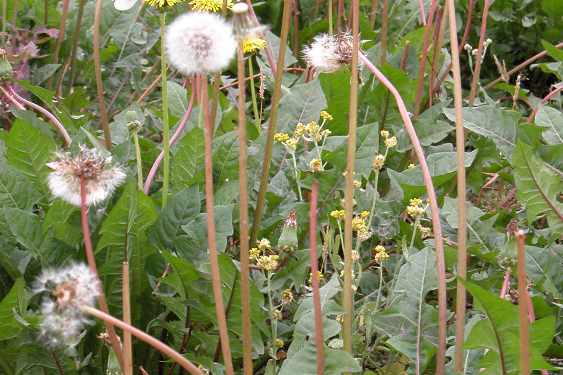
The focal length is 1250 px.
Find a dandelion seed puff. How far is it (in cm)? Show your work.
Position in the image: (65, 302)
Endpoints: (56, 344), (75, 263)
Span in the image = √((75 − 56)² + (344 − 263)²) = 83 px
Real span ≈ 3.7 cm
Distance = focal length × real span ÷ span in the image = 1250 × 3.7 ÷ 83 = 55.7 cm
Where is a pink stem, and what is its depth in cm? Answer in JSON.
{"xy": [434, 213], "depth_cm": 74.1}
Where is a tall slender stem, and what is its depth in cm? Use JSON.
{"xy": [460, 148], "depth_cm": 74.9}
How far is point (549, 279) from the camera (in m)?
0.897
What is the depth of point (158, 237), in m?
0.891
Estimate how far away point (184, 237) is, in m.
0.873
